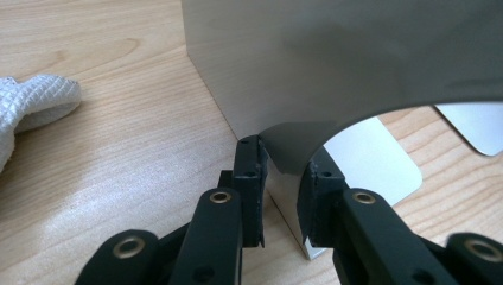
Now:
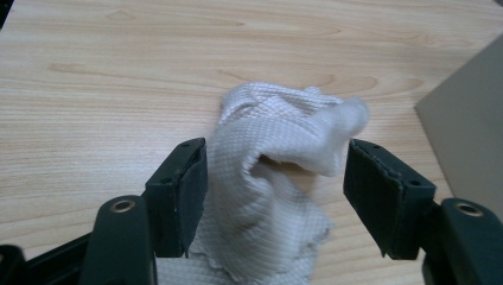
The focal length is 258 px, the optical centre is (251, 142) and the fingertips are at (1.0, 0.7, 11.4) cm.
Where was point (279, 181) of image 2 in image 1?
out of view
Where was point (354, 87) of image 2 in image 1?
[98, 60]
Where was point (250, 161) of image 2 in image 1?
out of view
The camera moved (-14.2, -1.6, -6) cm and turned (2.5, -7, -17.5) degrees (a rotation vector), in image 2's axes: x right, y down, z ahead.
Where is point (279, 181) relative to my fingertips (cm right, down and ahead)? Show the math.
In image 1: out of view, so can't triangulate
Depth ≈ 15.7 cm
Right of the camera = (x - centre x) * depth / focal length = (279 - 251) * 15.7 / 258 = 1.7 cm
Down from the camera = (y - centre y) * depth / focal length = (181 - 142) * 15.7 / 258 = 2.4 cm
From the fingertips = (right, down, depth) - fingertips = (1.7, 2.4, 15.7) - (1.0, 0.7, 11.4) = (0.7, 1.7, 4.3) cm
Between the fingers? no
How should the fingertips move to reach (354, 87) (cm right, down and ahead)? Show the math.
In image 1: (98, 60)
Lens distortion: small
Without the rotation = (98, 60) rotated by (-2.5, 7, 17.5) degrees = (167, 42)
Disparity in x = 167 - 354 = -187 px
Pixels from centre = 167 - 251 = -84 px
Depth = (focal length * move right - pixels from centre * move ahead) / disparity = (258 * (-14.2) - (-84) * (-6)) / (-187) = (-3663.6 - 504) / (-187) = -4167.6 / (-187) = 22.3 cm
Right of the camera = (x - centre x) * depth / focal length = (354 - 251) * 22.3 / 258 = 8.9 cm
Down from the camera = (y - centre y) * depth / focal length = (87 - 142) * 22.3 / 258 = -4.8 cm
From the fingertips = (right, down, depth) - fingertips = (8.9, -4.8, 22.3) - (1.0, 0.7, 11.4) = (7.9, -5.5, 10.9) cm
Between the fingers? no
